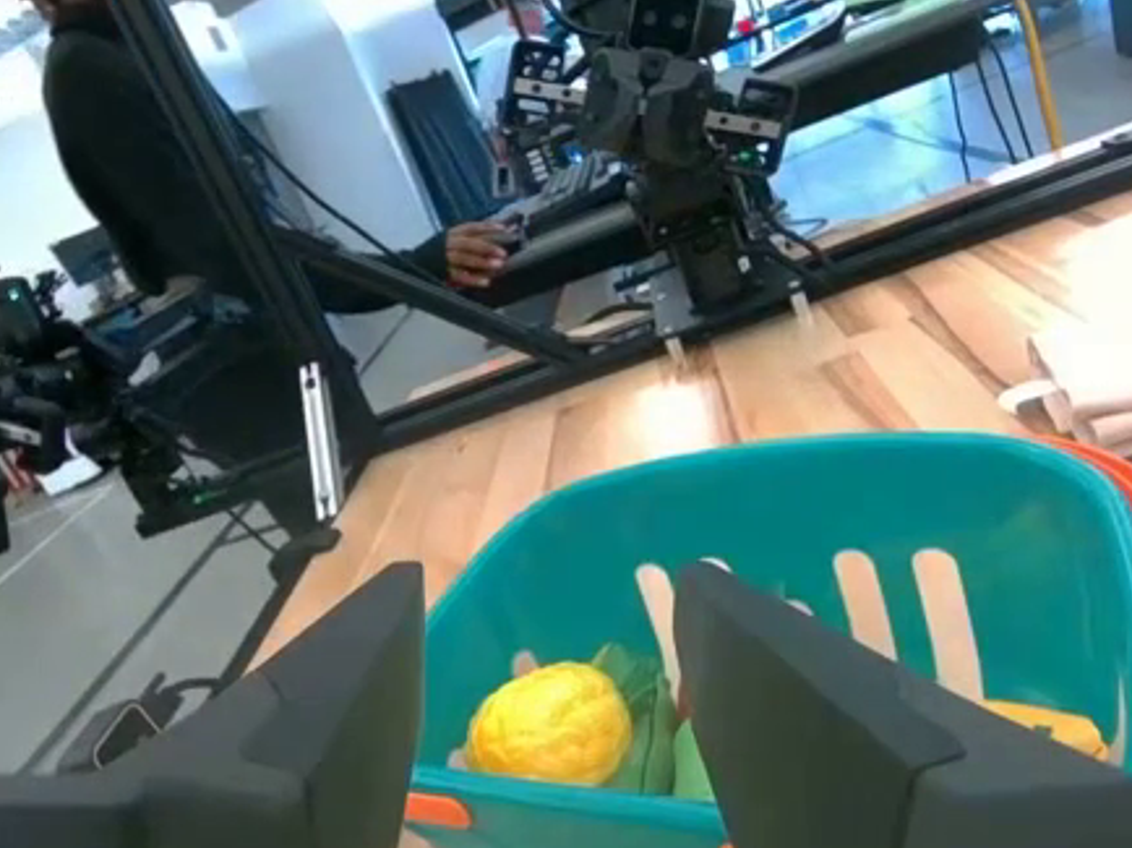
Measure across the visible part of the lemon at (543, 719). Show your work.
Physical size ≈ 5.1 cm
Edge pixels: (477, 712), (630, 729)
Size in the image = sqrt((630 - 477)^2 + (729 - 712)^2) = 154 px
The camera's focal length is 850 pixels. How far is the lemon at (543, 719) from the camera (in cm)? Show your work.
Distance = focal length * physical size / size in the image = 850 * 5.1 / 154 = 28.1 cm
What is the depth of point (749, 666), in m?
0.09
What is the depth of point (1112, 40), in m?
4.49
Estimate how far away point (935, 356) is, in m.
0.53
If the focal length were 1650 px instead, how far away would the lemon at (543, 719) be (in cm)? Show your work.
Distance = focal length * physical size / size in the image = 1650 * 5.1 / 154 = 54.6 cm
